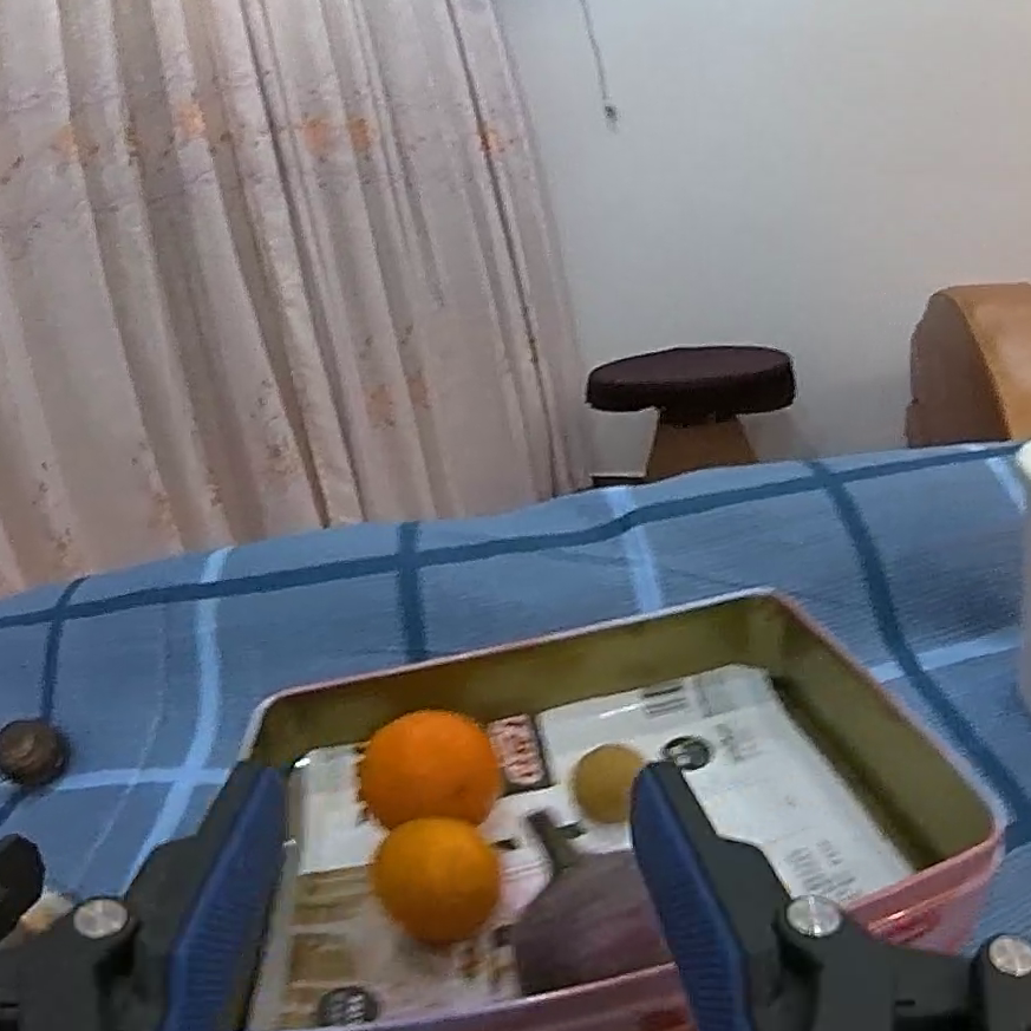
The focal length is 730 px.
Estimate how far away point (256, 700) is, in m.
0.328
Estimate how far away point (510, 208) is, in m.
2.063
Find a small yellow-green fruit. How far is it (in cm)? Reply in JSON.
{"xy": [604, 774], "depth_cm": 22.4}
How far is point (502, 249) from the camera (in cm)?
205.4
